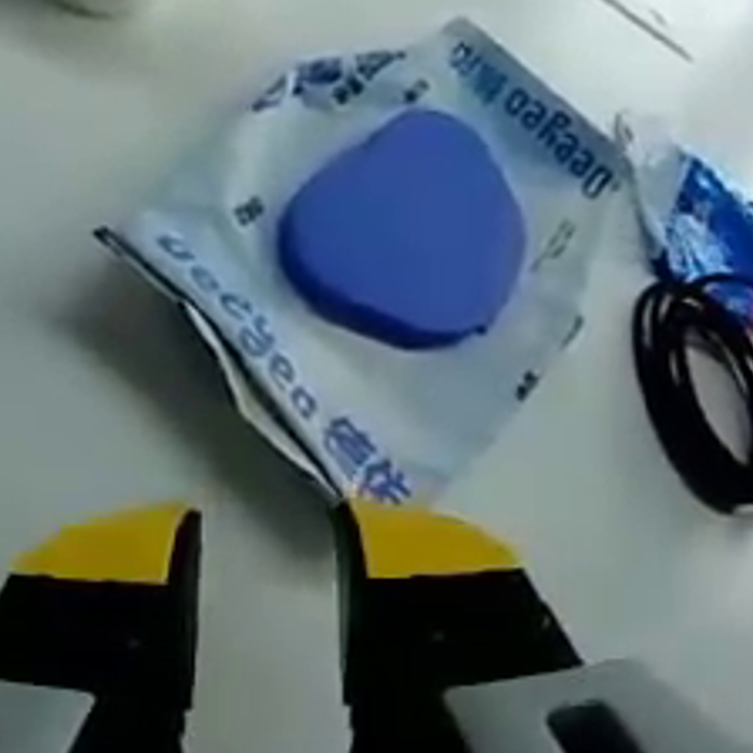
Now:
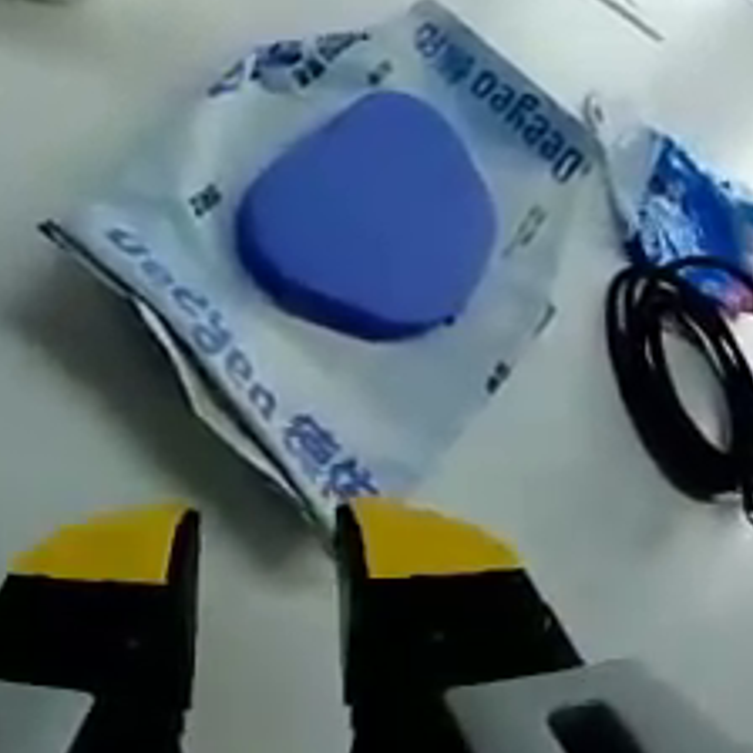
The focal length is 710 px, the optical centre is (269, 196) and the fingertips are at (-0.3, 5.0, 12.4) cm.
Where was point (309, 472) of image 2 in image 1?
[347, 473]
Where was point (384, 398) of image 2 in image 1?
[418, 404]
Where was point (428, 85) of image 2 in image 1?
[463, 103]
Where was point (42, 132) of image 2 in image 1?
[90, 144]
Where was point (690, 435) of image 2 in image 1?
[713, 447]
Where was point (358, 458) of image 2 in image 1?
[391, 460]
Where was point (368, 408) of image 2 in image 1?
[402, 413]
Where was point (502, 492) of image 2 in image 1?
[522, 498]
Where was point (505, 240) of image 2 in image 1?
[535, 253]
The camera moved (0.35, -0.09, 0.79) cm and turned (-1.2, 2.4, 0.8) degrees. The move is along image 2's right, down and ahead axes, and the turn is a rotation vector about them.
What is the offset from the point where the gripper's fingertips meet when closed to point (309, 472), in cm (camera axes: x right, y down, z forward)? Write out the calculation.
In image 1: (347, 473)
Lens distortion: noticeable, but triangulation still works here
Corrected for the turn = (347, 473) rotated by (1.2, -2.4, -0.8) degrees = (320, 454)
Disparity in y = 454 - 472 = -18 px
Pixels from centre = 454 - 196 = 258 px
Depth = (focal length * move down - pixels from centre * move ahead) / disparity = (710 * (-0.09) - 258 * 0.79) / (-18) = (-63.9 - 203.82) / (-18) = -267.72 / (-18) = 14.9 cm
Right of the camera: about 0.9 cm
Down from the camera: about 6.1 cm
From the fingertips = (right, down, depth) - fingertips = (0.9, 6.1, 14.9) - (-0.3, 5.0, 12.4) = (1.2, 1.1, 2.5) cm
Would the fingertips close on that exact spot? no
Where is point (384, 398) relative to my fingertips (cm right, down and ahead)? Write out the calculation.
In image 1: (418, 404)
Lens distortion: too large to triangulate
Depth by eye: about 18.3 cm
Right of the camera: about 3.1 cm
Down from the camera: about 5.4 cm
From the fingertips = (right, down, depth) - fingertips = (3.1, 5.4, 18.3) - (-0.3, 5.0, 12.4) = (3.4, 0.4, 5.9) cm
Would the fingertips close on that exact spot? no
